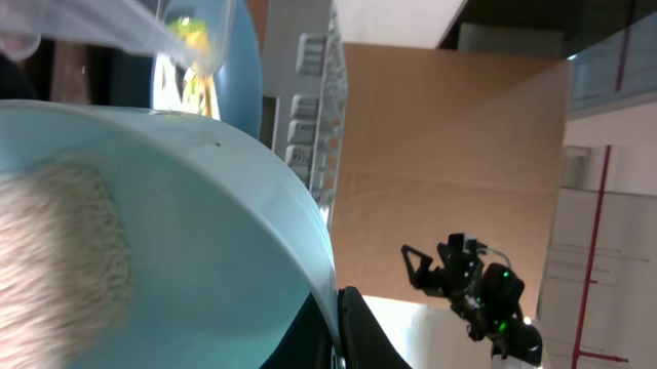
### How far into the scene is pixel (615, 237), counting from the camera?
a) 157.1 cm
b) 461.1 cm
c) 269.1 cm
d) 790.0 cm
c

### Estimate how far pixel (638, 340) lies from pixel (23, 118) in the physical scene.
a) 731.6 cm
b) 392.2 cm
b

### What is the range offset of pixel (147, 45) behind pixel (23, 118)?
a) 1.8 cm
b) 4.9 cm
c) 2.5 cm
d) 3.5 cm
b

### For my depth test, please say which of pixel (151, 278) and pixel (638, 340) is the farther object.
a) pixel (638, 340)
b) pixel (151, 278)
a

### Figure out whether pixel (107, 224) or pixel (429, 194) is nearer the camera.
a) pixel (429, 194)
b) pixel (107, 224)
b

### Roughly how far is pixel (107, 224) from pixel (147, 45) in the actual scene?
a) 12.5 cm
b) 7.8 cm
b

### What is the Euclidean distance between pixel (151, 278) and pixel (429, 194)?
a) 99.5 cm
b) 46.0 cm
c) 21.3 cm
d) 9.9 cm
a

